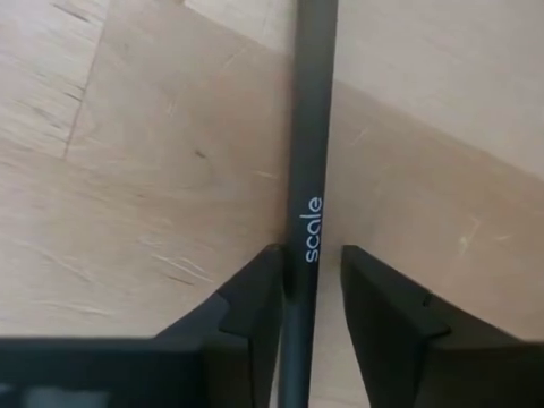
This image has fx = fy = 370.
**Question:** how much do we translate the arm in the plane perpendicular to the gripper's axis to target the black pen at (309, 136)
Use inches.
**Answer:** 0.1 to the left, 1.6 up

